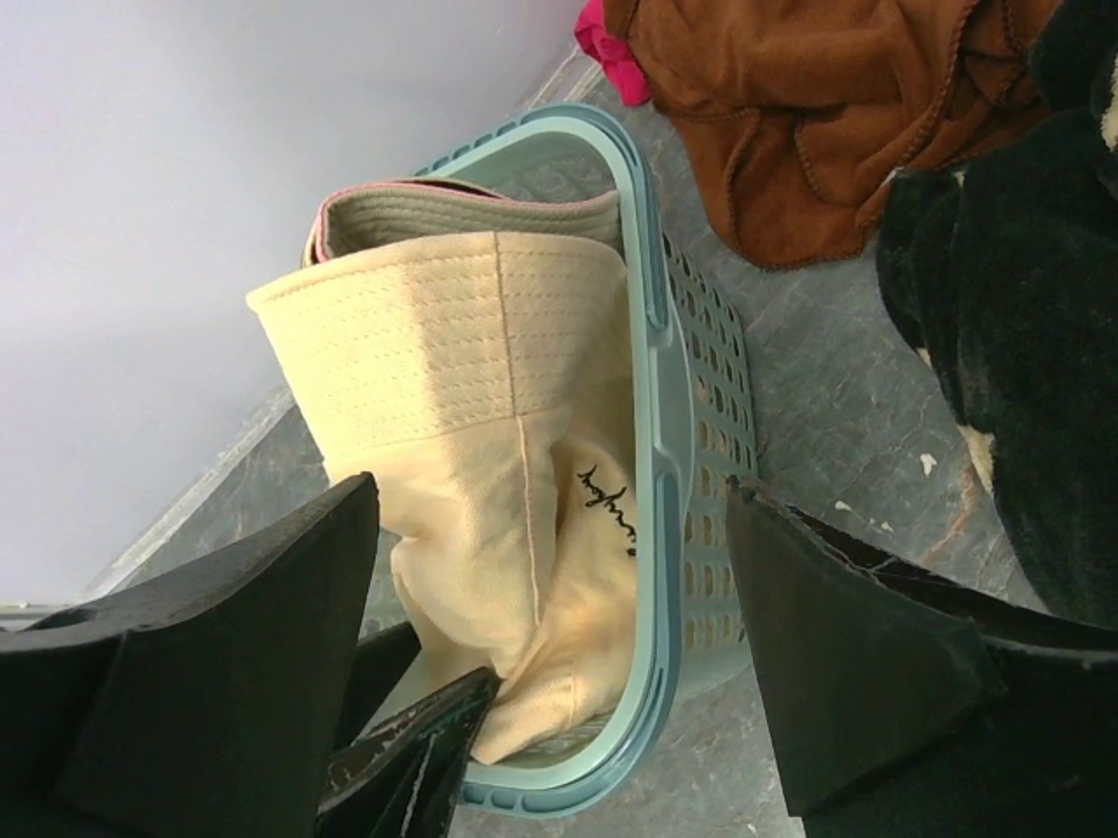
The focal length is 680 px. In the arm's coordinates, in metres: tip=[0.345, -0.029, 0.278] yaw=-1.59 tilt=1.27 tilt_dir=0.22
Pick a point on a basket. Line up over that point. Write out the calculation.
Basket: at (565, 152)
Spot straight below the gripper: (864, 573)
Gap right in the image ≈ -0.066 m
Gap up in the image ≈ 0.183 m
Image right, in the arm's axes = (cos(yaw), sin(yaw)) = (cos(-1.59), sin(-1.59)) = (-0.019, -1.000)
Image up, in the arm's axes = (-sin(yaw), cos(yaw)) = (1.000, -0.019)
Move = gap right × image right + gap up × image up = -0.066 × (-0.019, -1.000) + 0.183 × (1.000, -0.019) = (0.184, 0.063) m
Goal = tip + move = (0.345, -0.029) + (0.184, 0.063) = (0.529, 0.034) m
Distance to move = √(0.184² + 0.063²) = 0.194 m
Already lined up (within 0.02 m)? 0.194 ≥ 0.02, so no
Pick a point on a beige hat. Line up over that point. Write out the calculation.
Beige hat: at (448, 330)
Spot straight below the gripper: (864, 573)
Gap right in the image ≈ -0.051 m
Gap up in the image ≈ 0.059 m
Image right, in the arm's axes = (cos(yaw), sin(yaw)) = (cos(-1.59), sin(-1.59)) = (-0.019, -1.000)
Image up, in the arm's axes = (-sin(yaw), cos(yaw)) = (1.000, -0.019)
Move = gap right × image right + gap up × image up = -0.051 × (-0.019, -1.000) + 0.059 × (1.000, -0.019) = (0.060, 0.050) m
Goal = tip + move = (0.345, -0.029) + (0.060, 0.050) = (0.405, 0.021) m
Distance to move = √(0.060² + 0.050²) = 0.078 m
Already lined up (within 0.02 m)? 0.078 ≥ 0.02, so no
